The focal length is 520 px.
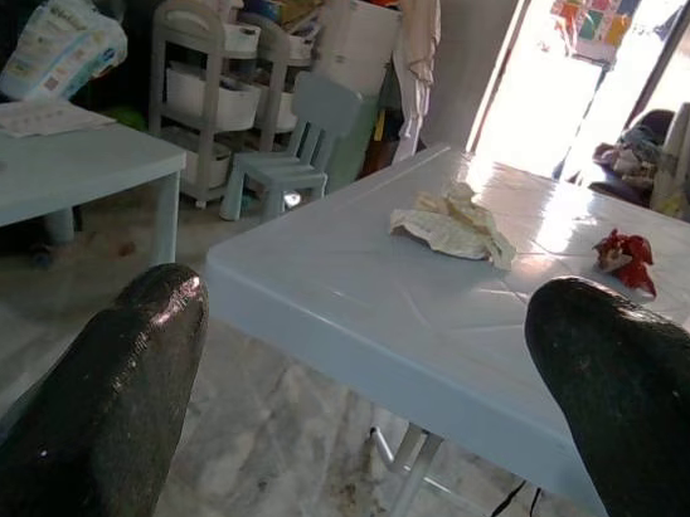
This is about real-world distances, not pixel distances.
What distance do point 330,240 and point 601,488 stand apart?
37.7cm

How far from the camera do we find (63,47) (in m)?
1.491

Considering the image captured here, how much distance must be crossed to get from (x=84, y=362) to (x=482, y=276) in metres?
0.425

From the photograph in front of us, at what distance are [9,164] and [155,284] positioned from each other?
3.906 feet

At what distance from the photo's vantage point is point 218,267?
368 millimetres

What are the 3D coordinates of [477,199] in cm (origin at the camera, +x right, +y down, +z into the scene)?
(18.0, -8.1, 70.2)

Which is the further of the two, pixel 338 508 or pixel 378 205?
pixel 338 508

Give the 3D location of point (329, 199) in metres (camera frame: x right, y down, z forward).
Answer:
(-0.018, -0.064, 0.555)

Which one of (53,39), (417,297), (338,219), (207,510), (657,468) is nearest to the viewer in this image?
(657,468)

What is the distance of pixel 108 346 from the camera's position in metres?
0.069

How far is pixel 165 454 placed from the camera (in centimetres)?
8.1

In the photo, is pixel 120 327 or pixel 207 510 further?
pixel 207 510

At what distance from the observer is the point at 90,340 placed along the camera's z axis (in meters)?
0.071

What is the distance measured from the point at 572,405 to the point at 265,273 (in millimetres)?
299

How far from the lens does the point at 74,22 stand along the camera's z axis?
151.9cm

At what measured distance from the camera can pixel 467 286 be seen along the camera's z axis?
0.435 meters

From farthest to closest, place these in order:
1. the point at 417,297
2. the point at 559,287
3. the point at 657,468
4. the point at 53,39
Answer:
the point at 53,39 → the point at 417,297 → the point at 559,287 → the point at 657,468

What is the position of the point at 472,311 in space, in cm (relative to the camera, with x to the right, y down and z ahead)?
(9.8, 4.0, 39.7)

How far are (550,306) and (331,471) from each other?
3.698ft

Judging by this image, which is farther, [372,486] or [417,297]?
[372,486]

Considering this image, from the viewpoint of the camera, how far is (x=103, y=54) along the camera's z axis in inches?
61.38

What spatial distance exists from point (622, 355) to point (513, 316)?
0.343m

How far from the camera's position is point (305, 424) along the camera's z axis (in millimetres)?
1220
